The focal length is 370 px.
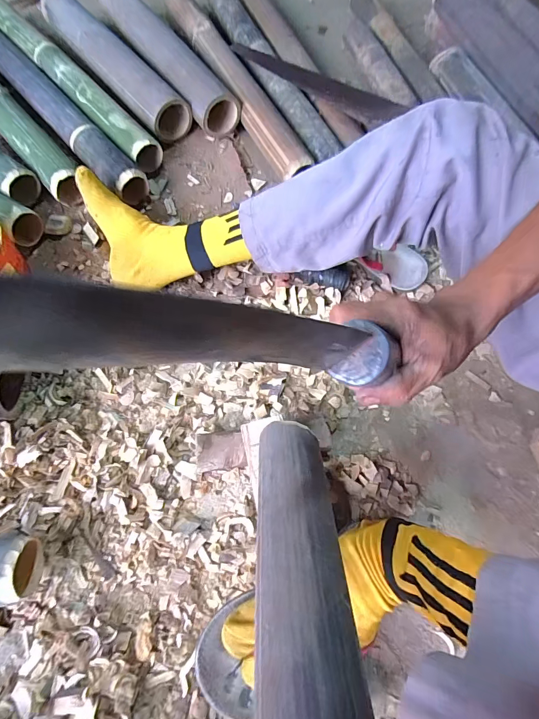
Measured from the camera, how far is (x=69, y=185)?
1.816ft

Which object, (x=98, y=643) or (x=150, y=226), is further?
(x=150, y=226)

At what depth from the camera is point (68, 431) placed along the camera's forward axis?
1.476 feet

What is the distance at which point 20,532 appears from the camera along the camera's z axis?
1.349 feet

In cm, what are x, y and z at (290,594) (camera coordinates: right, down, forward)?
(1.2, 14.1, 22.9)

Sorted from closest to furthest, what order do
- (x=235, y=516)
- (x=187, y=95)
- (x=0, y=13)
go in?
(x=235, y=516)
(x=187, y=95)
(x=0, y=13)

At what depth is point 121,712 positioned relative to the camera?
35.7 centimetres

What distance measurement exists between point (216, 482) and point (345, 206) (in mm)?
367

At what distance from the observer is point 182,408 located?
47.9cm

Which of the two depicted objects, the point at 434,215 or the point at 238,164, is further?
the point at 238,164

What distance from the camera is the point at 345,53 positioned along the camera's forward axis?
765 millimetres

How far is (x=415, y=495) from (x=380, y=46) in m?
0.81

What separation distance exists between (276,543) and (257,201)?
14.96 inches

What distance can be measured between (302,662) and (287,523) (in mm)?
83

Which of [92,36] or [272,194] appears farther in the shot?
[92,36]

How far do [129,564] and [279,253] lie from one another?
0.41m

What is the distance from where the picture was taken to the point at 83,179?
498 mm

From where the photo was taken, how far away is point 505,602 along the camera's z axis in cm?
21.3

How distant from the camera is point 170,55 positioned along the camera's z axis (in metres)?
0.63

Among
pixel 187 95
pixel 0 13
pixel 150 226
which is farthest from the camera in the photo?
pixel 0 13

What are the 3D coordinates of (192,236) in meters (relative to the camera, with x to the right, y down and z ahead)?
(-0.107, -0.171, 0.494)

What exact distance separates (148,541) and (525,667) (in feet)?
1.16

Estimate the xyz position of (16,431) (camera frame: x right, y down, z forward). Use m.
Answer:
(-0.304, 0.085, 0.431)
